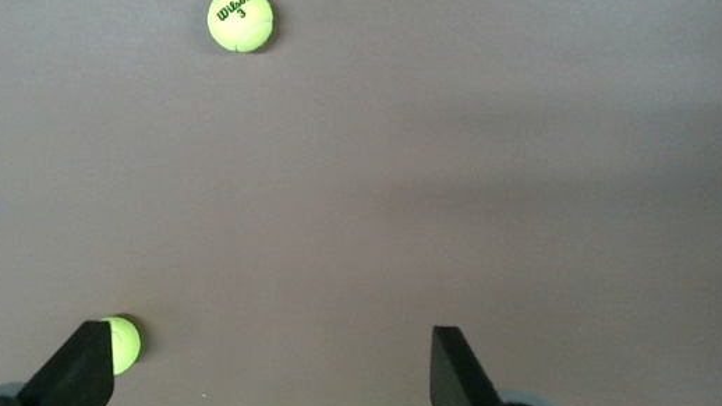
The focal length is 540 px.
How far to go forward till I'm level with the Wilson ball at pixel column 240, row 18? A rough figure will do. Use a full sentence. Ignoring sideways offset, the Wilson ball at pixel column 240, row 18 is ahead of the fingertips along the gripper's axis by 40 cm.
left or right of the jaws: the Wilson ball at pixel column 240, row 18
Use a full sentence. Compared with the jaws, the Wilson ball at pixel column 240, row 18 is off to the left.
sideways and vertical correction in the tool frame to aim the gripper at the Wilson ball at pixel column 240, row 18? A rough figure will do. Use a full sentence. It's 6 cm to the left and 16 cm up in the gripper's frame.
